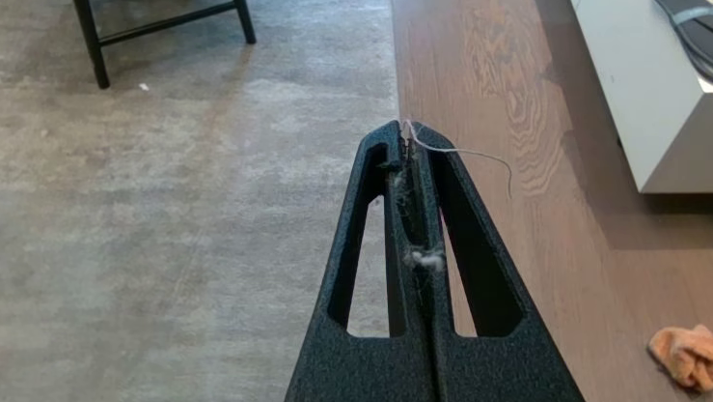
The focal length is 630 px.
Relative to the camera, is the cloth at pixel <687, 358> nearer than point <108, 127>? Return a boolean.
True
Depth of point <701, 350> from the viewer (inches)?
Approx. 44.5 inches
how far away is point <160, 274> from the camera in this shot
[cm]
Approx. 128.0 centimetres
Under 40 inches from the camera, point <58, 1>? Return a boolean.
False
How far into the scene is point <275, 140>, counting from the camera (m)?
Approx. 1.494 metres
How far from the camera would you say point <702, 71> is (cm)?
Approx. 107.0 centimetres
